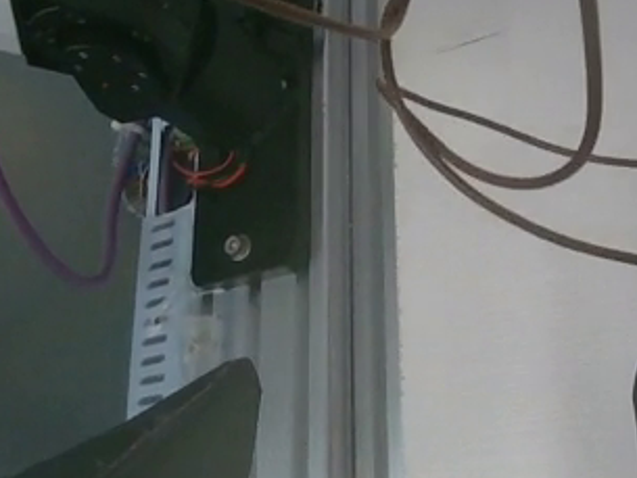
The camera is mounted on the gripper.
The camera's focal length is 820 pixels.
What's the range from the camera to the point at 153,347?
449 mm
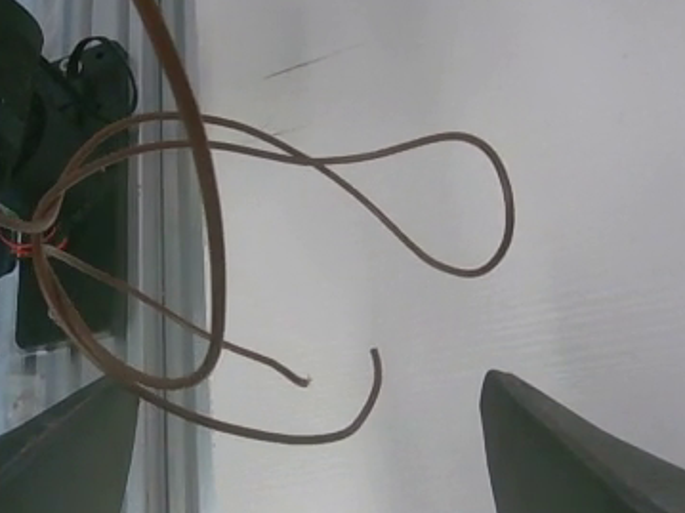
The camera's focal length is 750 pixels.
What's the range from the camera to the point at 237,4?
471 mm
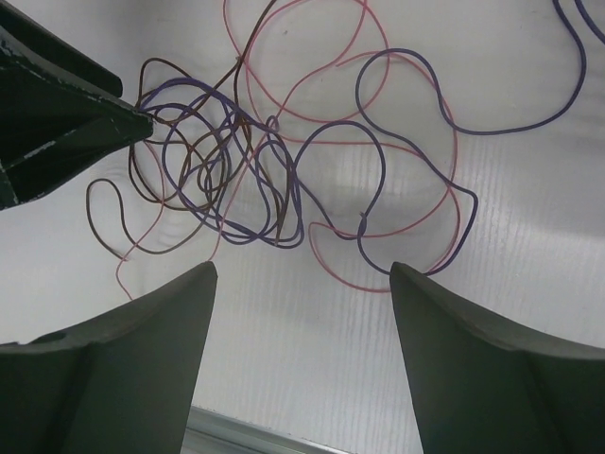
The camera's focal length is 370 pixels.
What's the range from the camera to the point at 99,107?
175 mm
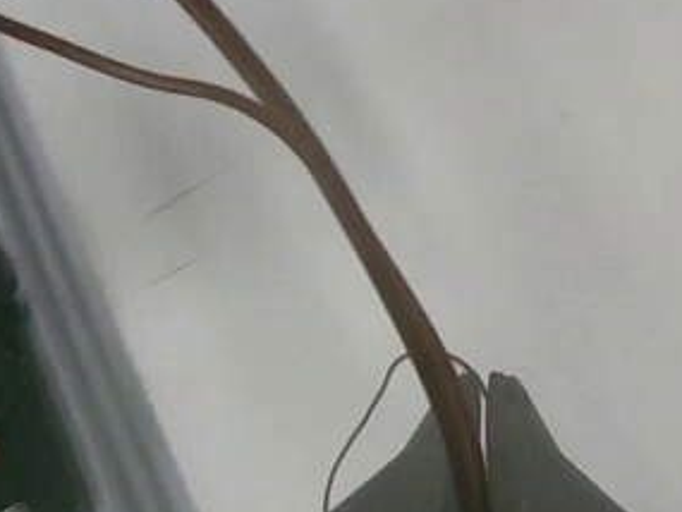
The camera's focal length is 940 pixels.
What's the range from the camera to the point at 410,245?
499 mm
